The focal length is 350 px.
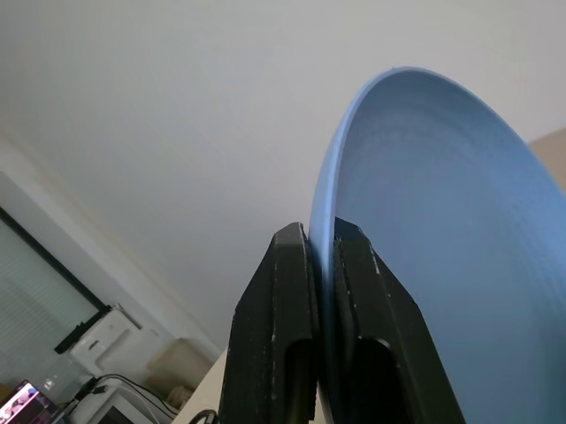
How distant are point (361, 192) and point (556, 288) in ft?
0.455

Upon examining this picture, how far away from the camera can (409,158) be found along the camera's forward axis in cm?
15.8

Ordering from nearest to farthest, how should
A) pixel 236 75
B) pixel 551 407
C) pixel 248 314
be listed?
1. pixel 248 314
2. pixel 551 407
3. pixel 236 75

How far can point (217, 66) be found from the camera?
0.757 m

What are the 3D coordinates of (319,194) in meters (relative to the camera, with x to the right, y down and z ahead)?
(0.010, -0.004, 0.085)

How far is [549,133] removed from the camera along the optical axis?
50.8cm

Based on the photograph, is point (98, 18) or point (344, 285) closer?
point (344, 285)

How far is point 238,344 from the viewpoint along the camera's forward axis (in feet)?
0.200

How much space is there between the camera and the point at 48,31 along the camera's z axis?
2.888 feet

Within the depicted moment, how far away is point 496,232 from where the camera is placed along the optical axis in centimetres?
18.9

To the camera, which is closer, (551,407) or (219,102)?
(551,407)

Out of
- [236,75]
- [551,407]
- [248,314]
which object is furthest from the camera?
[236,75]

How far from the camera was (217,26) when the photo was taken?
722 mm

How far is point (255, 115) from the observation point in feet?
2.535

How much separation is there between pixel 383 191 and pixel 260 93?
0.654m

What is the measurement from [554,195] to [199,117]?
76.2 centimetres

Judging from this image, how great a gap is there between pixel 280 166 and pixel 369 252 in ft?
2.460

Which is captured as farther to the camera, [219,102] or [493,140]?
[219,102]

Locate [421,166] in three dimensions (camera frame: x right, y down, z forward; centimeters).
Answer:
(6.7, -2.1, 16.4)

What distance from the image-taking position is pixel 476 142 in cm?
18.1

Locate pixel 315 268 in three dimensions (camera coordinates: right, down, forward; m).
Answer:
(0.008, 0.012, 0.076)

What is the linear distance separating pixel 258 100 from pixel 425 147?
638 mm
